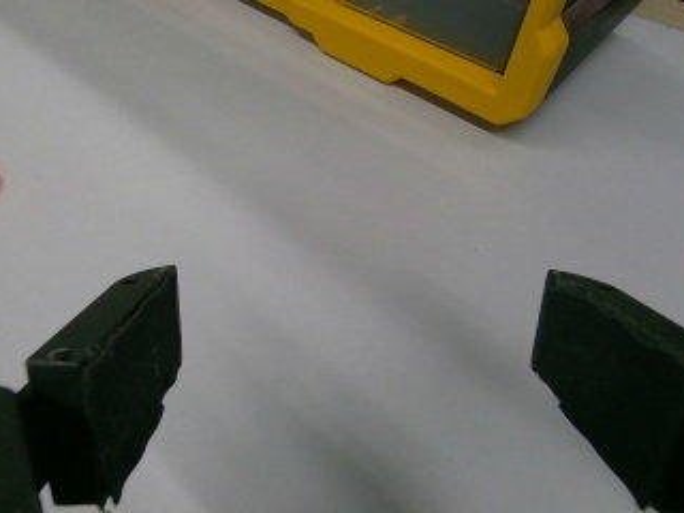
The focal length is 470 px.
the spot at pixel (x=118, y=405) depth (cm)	7
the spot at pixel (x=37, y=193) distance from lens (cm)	20
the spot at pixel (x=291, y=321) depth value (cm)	17
